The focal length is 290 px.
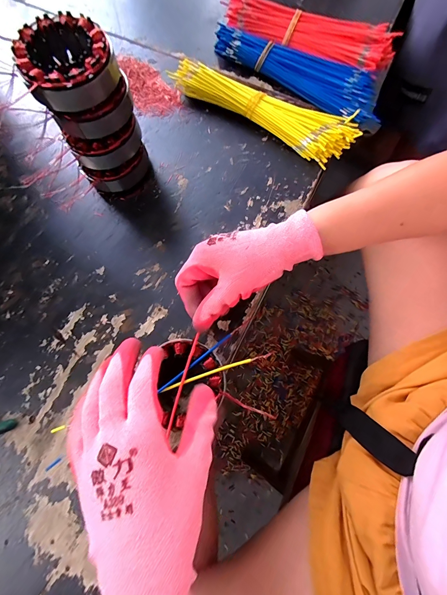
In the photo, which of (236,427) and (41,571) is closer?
(41,571)

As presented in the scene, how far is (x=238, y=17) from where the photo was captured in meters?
0.437

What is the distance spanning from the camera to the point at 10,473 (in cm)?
30.8

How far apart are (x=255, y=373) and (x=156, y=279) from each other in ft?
1.917

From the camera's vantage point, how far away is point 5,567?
0.281 m

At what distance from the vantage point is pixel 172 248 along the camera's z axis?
37.2cm

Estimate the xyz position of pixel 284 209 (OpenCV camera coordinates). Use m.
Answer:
(0.080, -0.115, 0.376)

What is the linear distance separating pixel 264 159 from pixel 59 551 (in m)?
0.503

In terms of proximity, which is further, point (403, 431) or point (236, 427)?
point (236, 427)

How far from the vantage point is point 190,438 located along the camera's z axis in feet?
0.679

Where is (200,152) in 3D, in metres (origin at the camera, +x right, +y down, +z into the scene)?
(-0.033, -0.204, 0.408)

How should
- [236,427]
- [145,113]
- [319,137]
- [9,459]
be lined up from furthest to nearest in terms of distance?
[236,427] > [145,113] > [319,137] > [9,459]

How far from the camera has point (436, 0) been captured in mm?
407

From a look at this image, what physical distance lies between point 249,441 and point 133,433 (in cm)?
72.1

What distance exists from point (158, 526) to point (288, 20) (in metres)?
0.616

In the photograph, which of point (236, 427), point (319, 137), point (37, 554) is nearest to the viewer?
point (37, 554)

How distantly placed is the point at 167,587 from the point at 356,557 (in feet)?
0.914

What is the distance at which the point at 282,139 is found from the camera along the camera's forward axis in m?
0.396

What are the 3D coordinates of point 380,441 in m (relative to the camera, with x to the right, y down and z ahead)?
(0.174, 0.159, 0.318)

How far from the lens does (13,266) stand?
1.238ft

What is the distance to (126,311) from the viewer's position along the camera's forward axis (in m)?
0.351

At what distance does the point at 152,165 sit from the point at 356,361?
0.452 meters

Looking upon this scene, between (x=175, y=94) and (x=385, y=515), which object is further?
(x=175, y=94)
